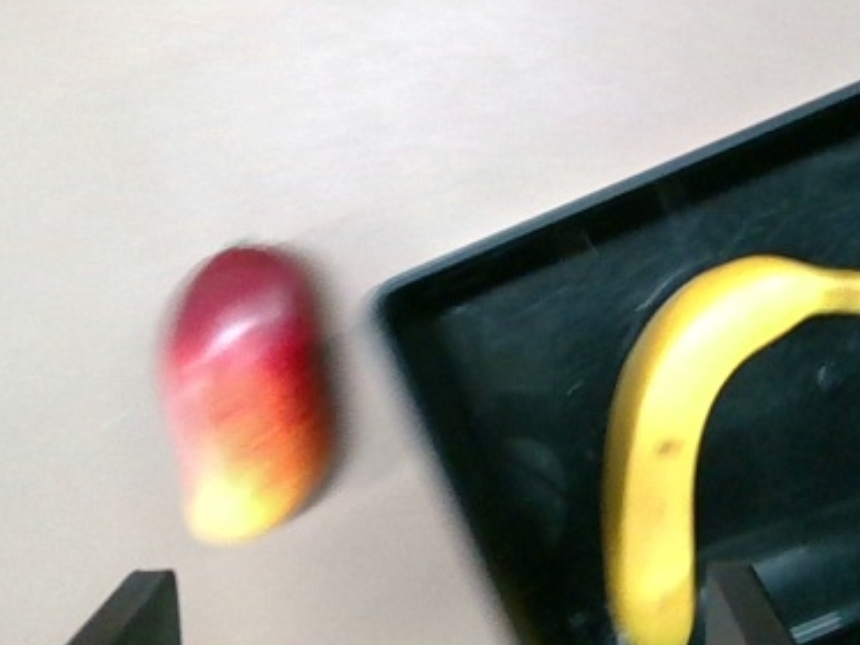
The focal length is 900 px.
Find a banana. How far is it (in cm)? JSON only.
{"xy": [752, 298], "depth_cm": 33.9}
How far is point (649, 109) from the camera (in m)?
0.39
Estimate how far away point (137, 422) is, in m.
0.40
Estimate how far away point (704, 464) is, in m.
0.40
